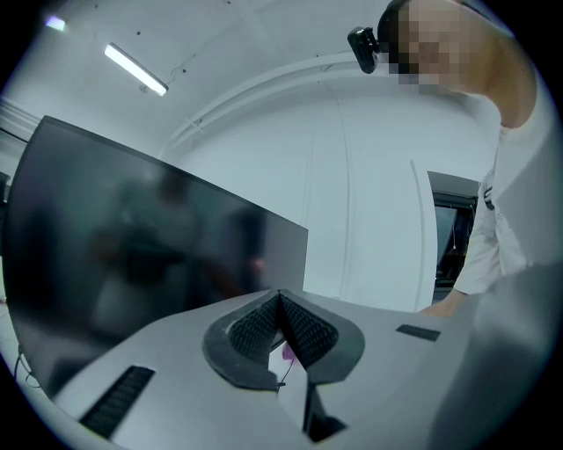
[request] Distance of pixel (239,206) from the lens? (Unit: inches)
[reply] 8.6 inches
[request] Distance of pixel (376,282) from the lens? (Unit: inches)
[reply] 27.7 inches
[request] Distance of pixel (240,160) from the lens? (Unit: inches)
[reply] 58.6 inches
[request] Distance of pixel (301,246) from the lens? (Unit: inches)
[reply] 16.1 inches
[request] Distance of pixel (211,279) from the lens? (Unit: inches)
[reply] 6.8 inches
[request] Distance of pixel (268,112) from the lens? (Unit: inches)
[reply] 60.0 inches
